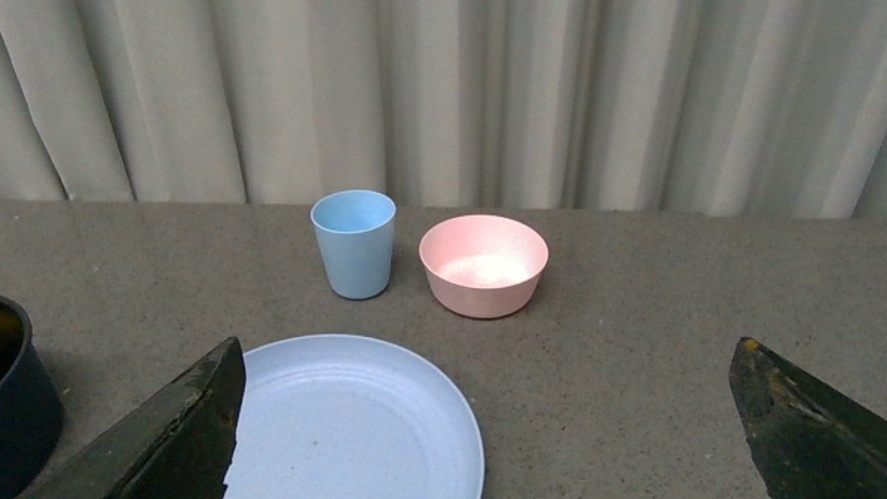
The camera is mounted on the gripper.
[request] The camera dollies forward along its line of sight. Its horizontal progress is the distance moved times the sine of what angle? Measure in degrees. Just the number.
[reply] 57
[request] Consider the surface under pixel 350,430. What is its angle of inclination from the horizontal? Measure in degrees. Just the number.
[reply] 2
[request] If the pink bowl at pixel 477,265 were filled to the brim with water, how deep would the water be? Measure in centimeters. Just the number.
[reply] 4
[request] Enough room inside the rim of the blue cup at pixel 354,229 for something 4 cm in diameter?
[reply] Yep
